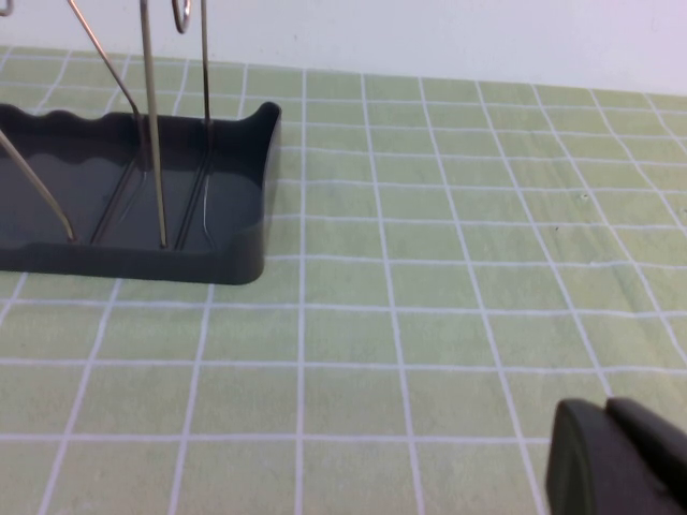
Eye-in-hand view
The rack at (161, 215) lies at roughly 39 centimetres from the camera.
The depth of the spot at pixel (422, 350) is 34 centimetres.
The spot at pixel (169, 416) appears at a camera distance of 29 centimetres.
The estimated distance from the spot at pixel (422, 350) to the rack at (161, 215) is 18 centimetres.
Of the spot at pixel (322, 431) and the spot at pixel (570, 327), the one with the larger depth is the spot at pixel (570, 327).
